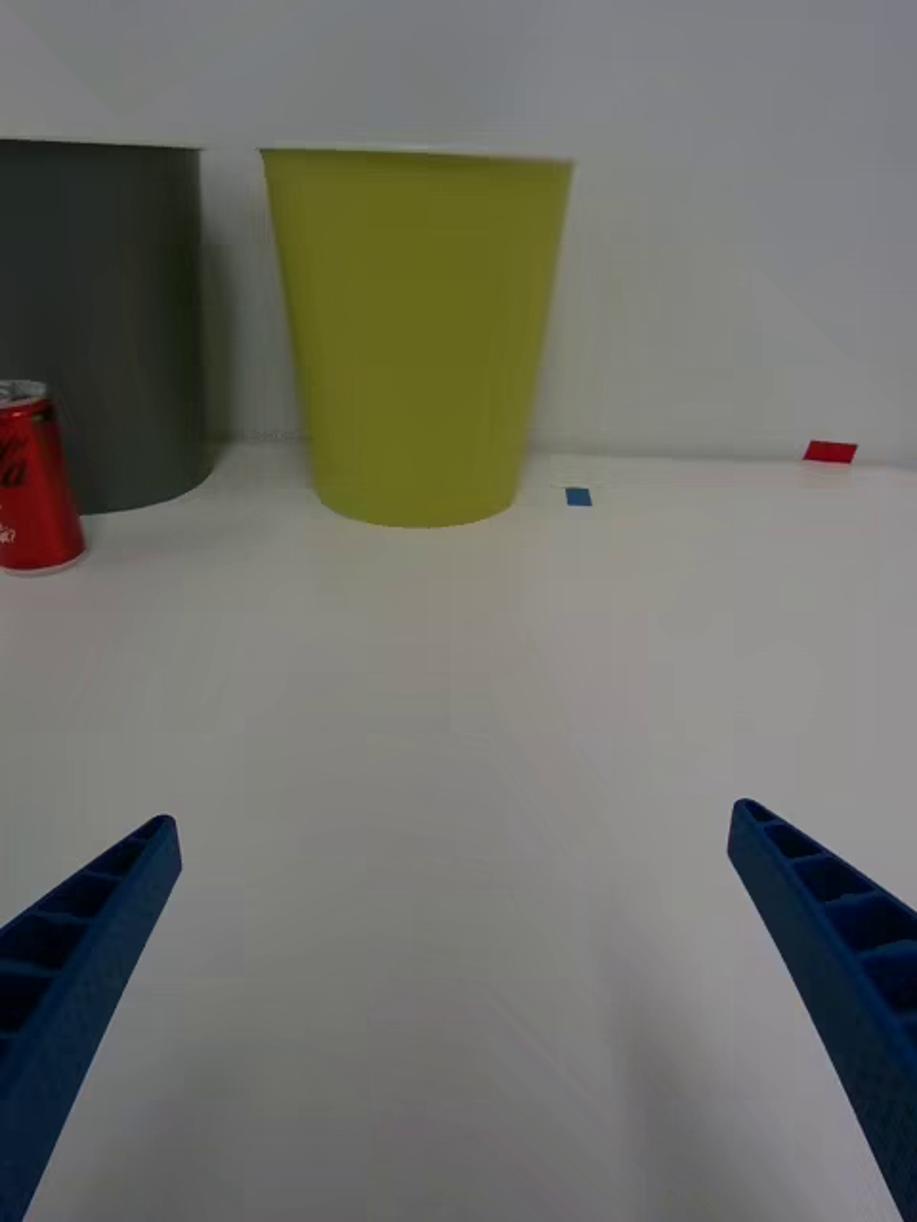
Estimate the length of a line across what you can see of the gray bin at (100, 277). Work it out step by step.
True span ~ 22.7 cm
Opposite edges: (95, 146), (107, 511)
Span in the image = sqrt((107 - 95)**2 + (511 - 146)**2) = 365 px
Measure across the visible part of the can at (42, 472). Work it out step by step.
True span ~ 10.7 cm
Opposite edges: (42, 384), (42, 569)
Span in the image = 569 - 384 = 185 px
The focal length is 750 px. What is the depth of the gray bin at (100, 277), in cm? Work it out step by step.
Depth = focal length * true span / span in the image = 750 * 22.7 / 365 = 46.6 cm
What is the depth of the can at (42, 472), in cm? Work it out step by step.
Depth = focal length * true span / span in the image = 750 * 10.7 / 185 = 43.4 cm
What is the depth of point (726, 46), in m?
0.512
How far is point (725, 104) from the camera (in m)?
0.530
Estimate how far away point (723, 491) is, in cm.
60.4
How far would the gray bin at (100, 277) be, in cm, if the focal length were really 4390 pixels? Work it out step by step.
Depth = focal length * true span / span in the image = 4390 * 22.7 / 365 = 273.0 cm
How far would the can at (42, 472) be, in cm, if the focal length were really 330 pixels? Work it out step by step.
Depth = focal length * true span / span in the image = 330 * 10.7 / 185 = 19.1 cm
